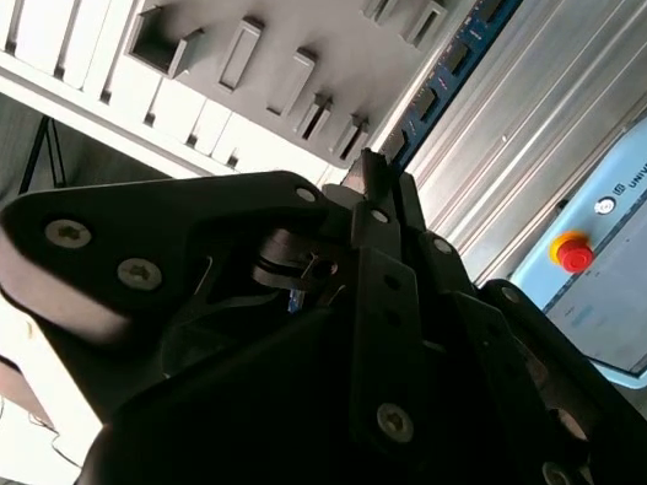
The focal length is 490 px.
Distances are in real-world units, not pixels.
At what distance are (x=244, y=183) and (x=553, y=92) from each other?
0.373m

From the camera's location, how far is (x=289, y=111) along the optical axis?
1.316 ft

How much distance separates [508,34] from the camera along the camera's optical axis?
0.372 m

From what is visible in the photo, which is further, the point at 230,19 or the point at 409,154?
the point at 230,19

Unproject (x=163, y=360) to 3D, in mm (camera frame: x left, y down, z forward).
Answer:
(25, 18, 78)

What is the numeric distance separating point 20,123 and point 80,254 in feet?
4.922

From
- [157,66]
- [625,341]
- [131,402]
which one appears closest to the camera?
[131,402]

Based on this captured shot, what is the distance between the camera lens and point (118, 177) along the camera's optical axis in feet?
4.508

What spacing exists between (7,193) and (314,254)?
1.619 metres

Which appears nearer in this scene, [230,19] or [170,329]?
[170,329]

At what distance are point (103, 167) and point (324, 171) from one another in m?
1.103

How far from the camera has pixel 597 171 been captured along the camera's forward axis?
1.298 feet

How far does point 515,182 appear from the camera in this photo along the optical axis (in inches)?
17.43

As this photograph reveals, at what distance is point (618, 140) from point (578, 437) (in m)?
0.402

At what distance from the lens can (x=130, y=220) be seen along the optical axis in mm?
86

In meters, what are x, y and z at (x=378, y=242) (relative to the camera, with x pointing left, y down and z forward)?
(-0.013, 0.000, 0.115)

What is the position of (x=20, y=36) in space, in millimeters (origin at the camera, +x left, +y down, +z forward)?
(247, -168, 398)

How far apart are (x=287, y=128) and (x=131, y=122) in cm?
13.9

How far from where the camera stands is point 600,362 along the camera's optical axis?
0.514 metres

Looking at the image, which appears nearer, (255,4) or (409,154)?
(409,154)

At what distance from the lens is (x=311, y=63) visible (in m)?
0.376

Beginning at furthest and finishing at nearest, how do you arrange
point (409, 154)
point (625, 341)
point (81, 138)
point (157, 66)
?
point (81, 138)
point (625, 341)
point (157, 66)
point (409, 154)

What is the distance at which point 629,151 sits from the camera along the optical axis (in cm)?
38.0
